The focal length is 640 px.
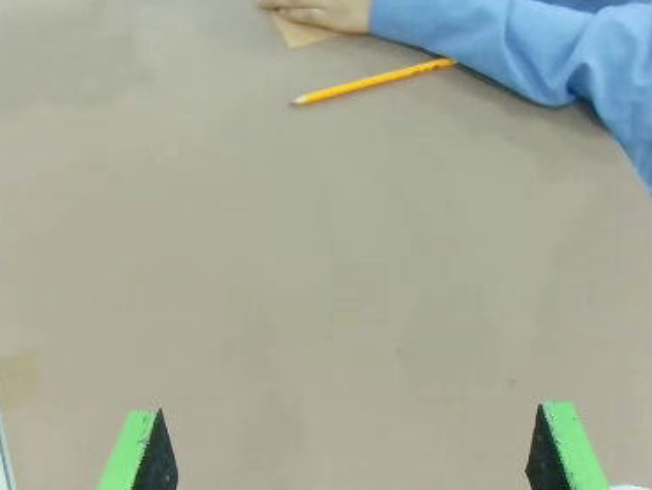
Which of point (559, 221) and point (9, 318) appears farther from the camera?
point (559, 221)

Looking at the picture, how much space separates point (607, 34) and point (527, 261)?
0.708 feet

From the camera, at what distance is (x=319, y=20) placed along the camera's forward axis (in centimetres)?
61.2

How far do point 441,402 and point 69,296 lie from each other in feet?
1.015

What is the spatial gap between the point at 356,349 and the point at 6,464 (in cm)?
38.3

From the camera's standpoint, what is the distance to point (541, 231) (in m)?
0.525

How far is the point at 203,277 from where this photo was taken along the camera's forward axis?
50.9 cm

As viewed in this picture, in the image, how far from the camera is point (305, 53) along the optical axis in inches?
24.09

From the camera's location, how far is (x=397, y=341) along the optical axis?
0.484 meters

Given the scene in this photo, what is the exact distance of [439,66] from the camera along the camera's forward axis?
0.601 m

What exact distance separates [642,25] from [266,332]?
1.360ft

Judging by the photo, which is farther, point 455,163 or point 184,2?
point 184,2

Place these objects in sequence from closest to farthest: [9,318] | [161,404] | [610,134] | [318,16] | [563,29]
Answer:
[161,404], [9,318], [563,29], [610,134], [318,16]

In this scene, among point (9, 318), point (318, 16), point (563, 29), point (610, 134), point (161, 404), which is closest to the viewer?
point (161, 404)

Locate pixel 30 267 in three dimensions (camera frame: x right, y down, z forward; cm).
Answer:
(-25.5, 1.9, 51.4)

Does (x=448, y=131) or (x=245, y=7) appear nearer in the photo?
(x=448, y=131)

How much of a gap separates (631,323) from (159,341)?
38.3 cm

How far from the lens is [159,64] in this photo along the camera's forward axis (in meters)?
0.609

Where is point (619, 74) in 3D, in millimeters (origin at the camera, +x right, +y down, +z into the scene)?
(258, -151, 512)

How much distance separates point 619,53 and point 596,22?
0.037 m

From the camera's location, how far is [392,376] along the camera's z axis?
472mm

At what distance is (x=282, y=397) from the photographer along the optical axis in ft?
1.530

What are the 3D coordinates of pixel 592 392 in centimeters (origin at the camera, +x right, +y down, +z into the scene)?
(20.8, 11.6, 46.2)
